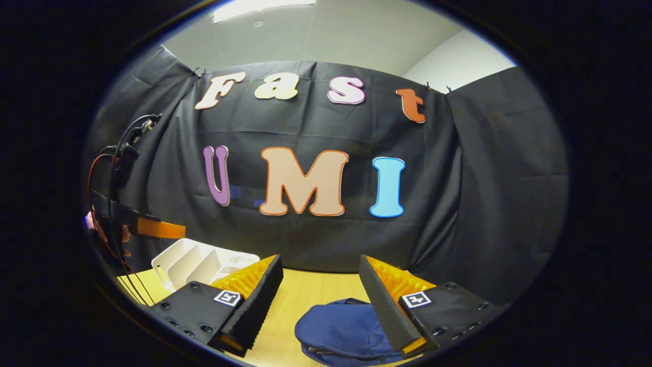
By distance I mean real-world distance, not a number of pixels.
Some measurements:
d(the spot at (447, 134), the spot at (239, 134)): 1063 mm.
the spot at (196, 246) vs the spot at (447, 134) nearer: The spot at (196, 246).
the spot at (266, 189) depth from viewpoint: 650 mm.
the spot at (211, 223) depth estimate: 658 mm.
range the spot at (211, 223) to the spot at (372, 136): 909 mm.
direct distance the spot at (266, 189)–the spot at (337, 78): 713 mm.
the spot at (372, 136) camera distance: 671 mm.
